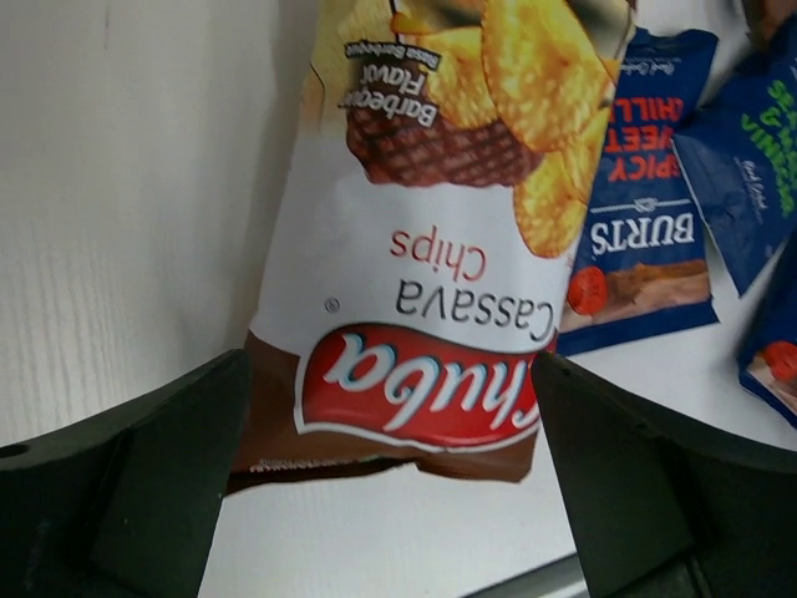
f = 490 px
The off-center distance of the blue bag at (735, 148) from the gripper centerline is 22 cm to the right.
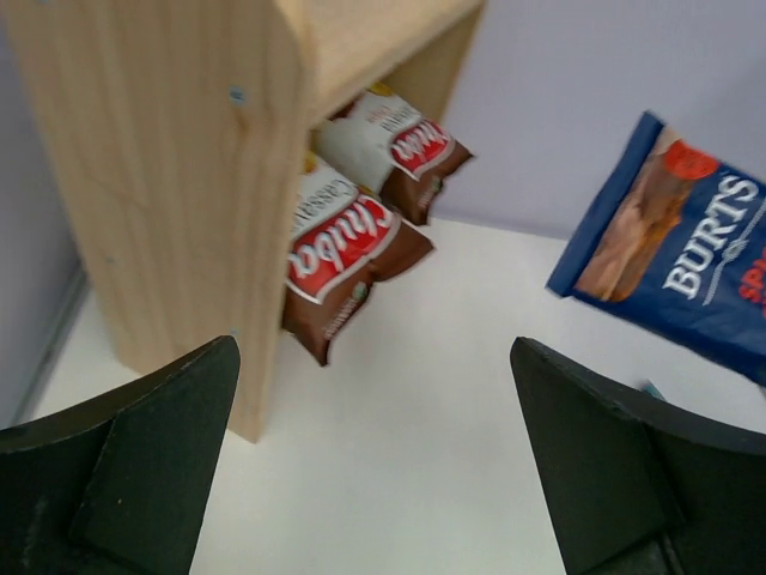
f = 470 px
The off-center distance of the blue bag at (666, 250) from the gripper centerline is 17 cm to the right.
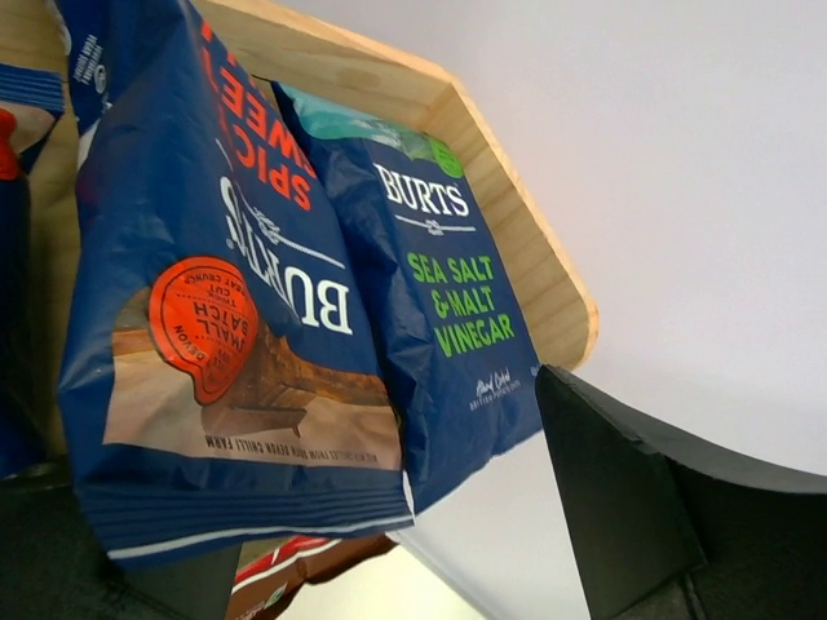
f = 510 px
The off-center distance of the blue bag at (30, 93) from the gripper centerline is 11 cm to the left.
